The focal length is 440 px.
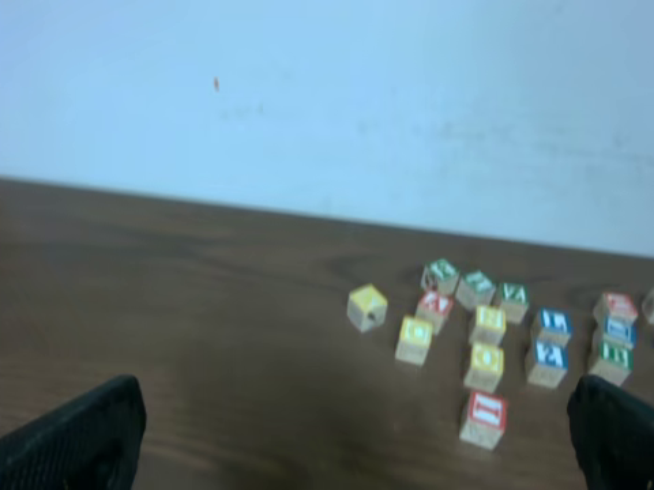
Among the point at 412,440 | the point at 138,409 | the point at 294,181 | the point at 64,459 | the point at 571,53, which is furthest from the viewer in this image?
the point at 294,181

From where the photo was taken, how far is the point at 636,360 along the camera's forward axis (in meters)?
0.451

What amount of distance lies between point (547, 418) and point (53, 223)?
59.6 centimetres

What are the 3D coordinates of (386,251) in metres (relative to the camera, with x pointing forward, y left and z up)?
(0.568, -0.077, -0.008)

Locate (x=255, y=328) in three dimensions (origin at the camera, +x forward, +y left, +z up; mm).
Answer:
(455, 72, -85)

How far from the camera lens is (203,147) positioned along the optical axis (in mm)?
578

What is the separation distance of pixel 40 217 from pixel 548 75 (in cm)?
63.3

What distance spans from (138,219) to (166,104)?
0.152 meters

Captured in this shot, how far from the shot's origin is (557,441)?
37.5 cm

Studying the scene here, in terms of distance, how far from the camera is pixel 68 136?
1.939 feet

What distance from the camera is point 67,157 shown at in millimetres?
610

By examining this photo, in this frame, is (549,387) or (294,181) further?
(294,181)

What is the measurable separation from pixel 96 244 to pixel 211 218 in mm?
139

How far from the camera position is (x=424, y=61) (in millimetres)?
482

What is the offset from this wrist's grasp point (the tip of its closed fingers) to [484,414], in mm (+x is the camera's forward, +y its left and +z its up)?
(264, -126, -107)

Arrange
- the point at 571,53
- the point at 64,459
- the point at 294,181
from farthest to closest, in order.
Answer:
1. the point at 294,181
2. the point at 571,53
3. the point at 64,459

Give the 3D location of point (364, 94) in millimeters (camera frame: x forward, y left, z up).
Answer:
(512, -44, 175)

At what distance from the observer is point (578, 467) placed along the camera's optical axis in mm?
358

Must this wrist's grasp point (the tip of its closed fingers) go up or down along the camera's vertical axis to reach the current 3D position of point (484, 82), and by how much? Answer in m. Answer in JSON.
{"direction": "up", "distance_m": 0.217}

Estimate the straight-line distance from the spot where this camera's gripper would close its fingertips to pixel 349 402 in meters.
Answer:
0.319

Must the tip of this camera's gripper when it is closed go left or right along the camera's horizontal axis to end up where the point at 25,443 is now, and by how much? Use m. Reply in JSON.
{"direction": "left", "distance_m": 0.049}

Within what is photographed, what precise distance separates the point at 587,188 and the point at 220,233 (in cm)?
47.7

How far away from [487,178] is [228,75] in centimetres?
34.1

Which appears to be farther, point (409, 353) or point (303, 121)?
point (303, 121)

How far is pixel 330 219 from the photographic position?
0.614m

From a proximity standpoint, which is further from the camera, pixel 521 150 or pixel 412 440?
pixel 521 150

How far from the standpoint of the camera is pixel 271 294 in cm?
49.3
